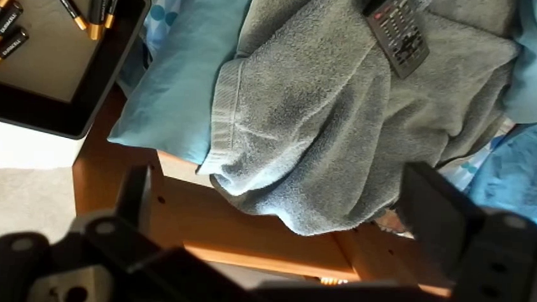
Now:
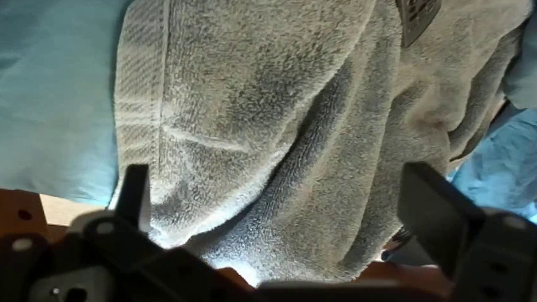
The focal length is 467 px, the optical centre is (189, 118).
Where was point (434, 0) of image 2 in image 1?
[419, 51]
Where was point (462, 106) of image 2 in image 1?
[457, 119]
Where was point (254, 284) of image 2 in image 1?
[287, 222]
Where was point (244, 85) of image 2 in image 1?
[277, 106]
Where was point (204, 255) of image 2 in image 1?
[258, 203]
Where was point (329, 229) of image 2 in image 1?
[338, 193]
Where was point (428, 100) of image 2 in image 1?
[427, 113]
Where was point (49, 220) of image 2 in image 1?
[164, 172]
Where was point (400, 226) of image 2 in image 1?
[392, 197]
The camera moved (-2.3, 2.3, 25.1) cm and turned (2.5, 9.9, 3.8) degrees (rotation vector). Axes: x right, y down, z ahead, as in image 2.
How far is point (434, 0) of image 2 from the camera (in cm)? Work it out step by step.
In image 1: (419, 51)
Lens distortion: small
With the camera's turn undone = (419, 51) rotated by (-2.5, -9.9, -3.8) degrees = (321, 64)
Shift in x = 321 - 434 = -113 px
Pixels from centre = 321 - 189 = 132 px
Depth = (focal length * move right - pixels from centre * move ahead) / shift = (467 * (-2.3) - 132 * 25.1) / (-113) = (-1074.1 - 3313.2) / (-113) = -4387.3 / (-113) = 38.8 cm
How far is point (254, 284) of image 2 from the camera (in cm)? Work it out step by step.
In image 1: (287, 222)
Lens distortion: small
With the camera's turn undone = (287, 222) rotated by (-2.5, -9.9, -3.8) degrees = (213, 237)
Shift in y = 237 - 284 = -47 px
Pixels from centre = 237 - 118 = 119 px
Depth = (focal length * move down - pixels from centre * move ahead) / shift = (467 * 2.3 - 119 * 25.1) / (-47) = (1074.1 - 2986.9) / (-47) = -1912.8 / (-47) = 40.7 cm
